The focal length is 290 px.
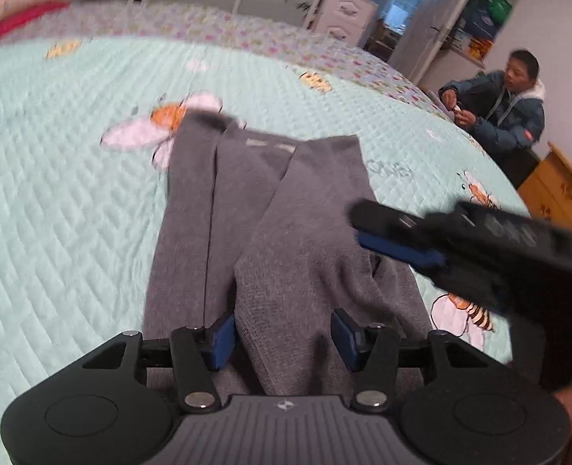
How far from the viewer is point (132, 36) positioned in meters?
0.488

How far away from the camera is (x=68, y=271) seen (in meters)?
0.161

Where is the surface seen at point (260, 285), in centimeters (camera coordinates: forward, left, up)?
(16.9, 1.5, -3.1)

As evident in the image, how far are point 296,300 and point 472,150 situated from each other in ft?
2.627

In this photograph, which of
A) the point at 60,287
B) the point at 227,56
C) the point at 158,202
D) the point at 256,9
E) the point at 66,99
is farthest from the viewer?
the point at 256,9

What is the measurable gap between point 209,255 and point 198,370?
4.77 inches

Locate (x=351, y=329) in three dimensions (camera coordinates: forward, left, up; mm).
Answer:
(113, -27, -39)

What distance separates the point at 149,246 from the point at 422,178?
0.395 metres

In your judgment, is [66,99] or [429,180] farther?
[429,180]

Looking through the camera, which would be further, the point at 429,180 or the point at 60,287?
the point at 429,180

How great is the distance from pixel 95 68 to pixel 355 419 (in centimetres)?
54.5

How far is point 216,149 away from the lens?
26.5 cm

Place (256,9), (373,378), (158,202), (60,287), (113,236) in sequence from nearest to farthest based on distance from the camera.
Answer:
(373,378)
(60,287)
(113,236)
(158,202)
(256,9)

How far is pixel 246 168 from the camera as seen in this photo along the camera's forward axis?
0.247 metres

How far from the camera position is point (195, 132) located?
280mm

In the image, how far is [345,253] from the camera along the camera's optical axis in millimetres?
203

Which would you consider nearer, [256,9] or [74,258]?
[74,258]

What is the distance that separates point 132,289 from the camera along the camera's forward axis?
172mm

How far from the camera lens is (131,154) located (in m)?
0.253

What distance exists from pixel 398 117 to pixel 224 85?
15.38 inches

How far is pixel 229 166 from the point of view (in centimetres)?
24.6

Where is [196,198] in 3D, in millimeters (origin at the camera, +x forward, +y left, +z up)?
(223, 71, 28)

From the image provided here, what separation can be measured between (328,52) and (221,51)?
47.3 centimetres
